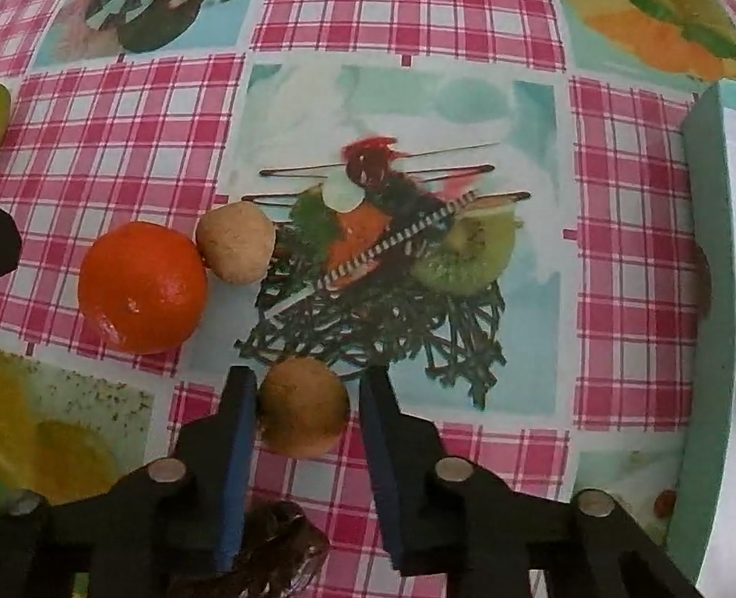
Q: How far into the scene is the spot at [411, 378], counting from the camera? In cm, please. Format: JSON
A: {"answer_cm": 13.8}
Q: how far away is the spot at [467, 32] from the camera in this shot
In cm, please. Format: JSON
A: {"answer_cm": 16.1}
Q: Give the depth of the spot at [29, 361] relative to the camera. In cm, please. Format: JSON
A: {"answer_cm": 14.1}
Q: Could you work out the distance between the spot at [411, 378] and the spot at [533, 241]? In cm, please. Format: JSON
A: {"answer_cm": 5.8}
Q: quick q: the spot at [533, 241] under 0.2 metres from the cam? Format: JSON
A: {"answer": true}
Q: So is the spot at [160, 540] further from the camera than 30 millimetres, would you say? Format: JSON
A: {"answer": true}
